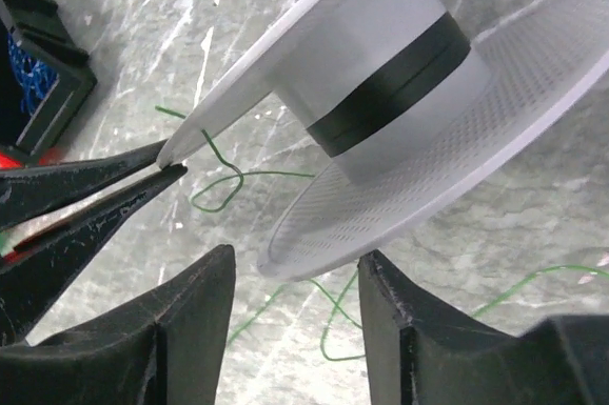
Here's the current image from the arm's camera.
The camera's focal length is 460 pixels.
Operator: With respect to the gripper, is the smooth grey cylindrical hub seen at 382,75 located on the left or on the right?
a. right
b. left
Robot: a. right
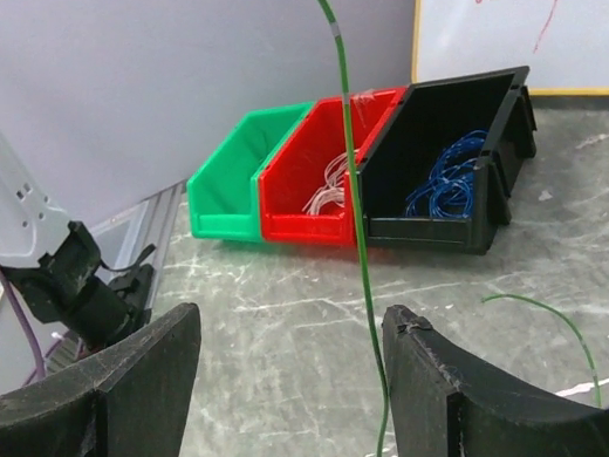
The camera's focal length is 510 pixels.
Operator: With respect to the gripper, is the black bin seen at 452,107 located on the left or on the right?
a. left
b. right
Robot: b. right
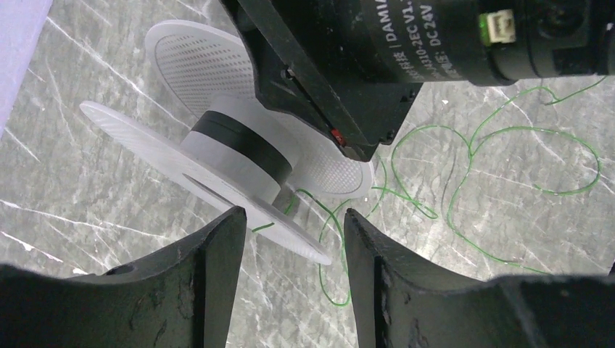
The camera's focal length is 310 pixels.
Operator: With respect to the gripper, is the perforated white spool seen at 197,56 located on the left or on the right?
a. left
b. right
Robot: a. left
